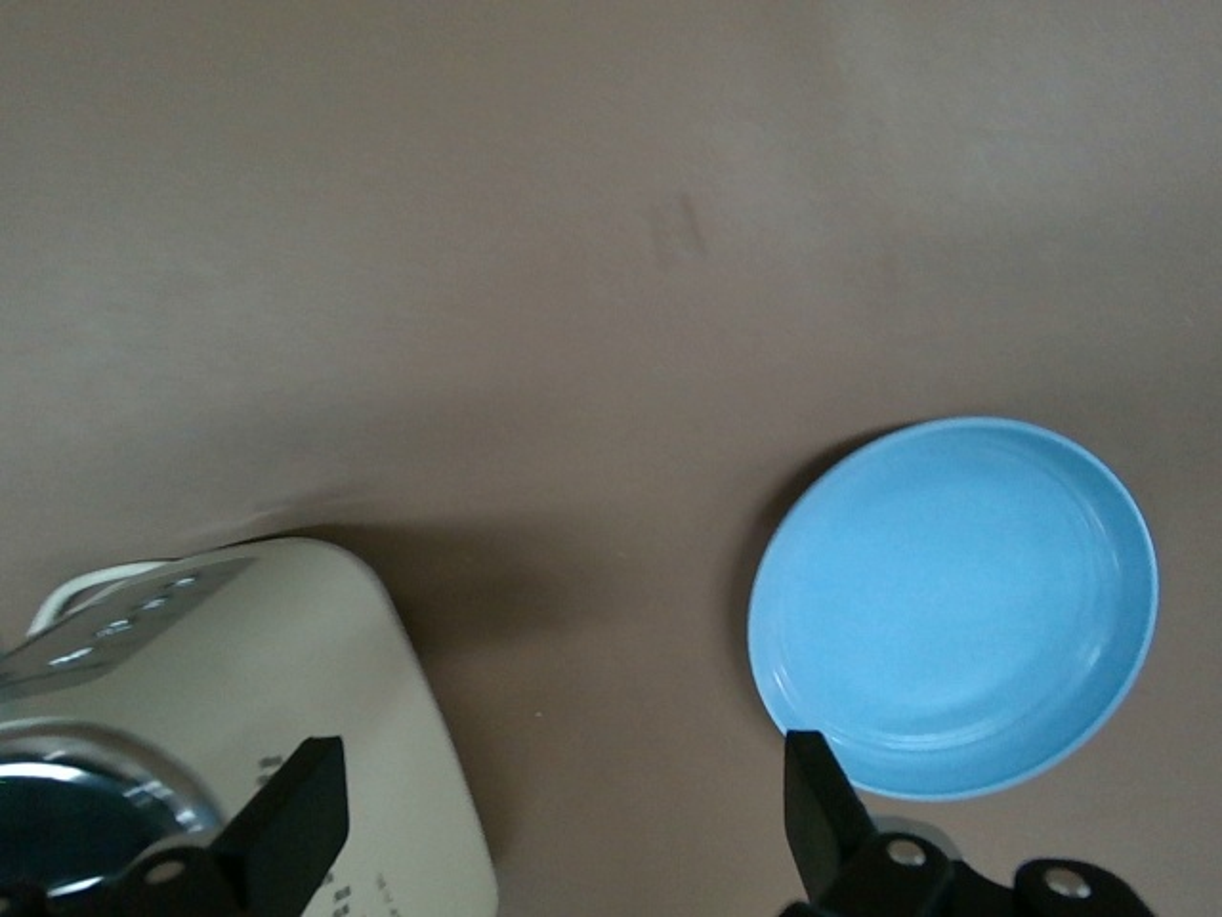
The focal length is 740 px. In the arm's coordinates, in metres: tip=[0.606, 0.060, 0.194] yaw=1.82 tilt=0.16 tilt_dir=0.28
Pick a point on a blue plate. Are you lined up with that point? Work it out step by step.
Blue plate: pixel (953, 602)
Where the gripper would land: (593, 493)
Error right in the image ≈ 0.180 m
Error up in the image ≈ -0.059 m
Image right, in the arm's axes = (cos(yaw), sin(yaw)) = (cos(1.82), sin(1.82)) = (-0.247, 0.969)
Image up, in the arm's axes = (-sin(yaw), cos(yaw)) = (-0.969, -0.247)
Move = error right × image right + error up × image up = 0.180 × (-0.247, 0.969) + (-0.059) × (-0.969, -0.247) = (0.013, 0.189) m
Goal = tip + move = (0.606, 0.060) + (0.013, 0.189) = (0.619, 0.249) m
Distance to move = √(0.013² + 0.189²) = 0.189 m
Lined up (within 0.02 m)? 0.189 ≥ 0.02, so no
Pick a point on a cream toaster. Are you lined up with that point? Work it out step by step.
Cream toaster: pixel (230, 709)
Where the gripper would land: (593, 493)
Error right in the image ≈ -0.109 m
Error up in the image ≈ -0.025 m
Image right, in the arm's axes = (cos(yaw), sin(yaw)) = (cos(1.82), sin(1.82)) = (-0.247, 0.969)
Image up, in the arm's axes = (-sin(yaw), cos(yaw)) = (-0.969, -0.247)
Move = error right × image right + error up × image up = -0.109 × (-0.247, 0.969) + (-0.025) × (-0.969, -0.247) = (0.051, -0.099) m
Goal = tip + move = (0.606, 0.060) + (0.051, -0.099) = (0.657, -0.039) m
Distance to move = √(0.051² + (-0.099)²) = 0.111 m
Lined up (within 0.02 m)? 0.111 ≥ 0.02, so no
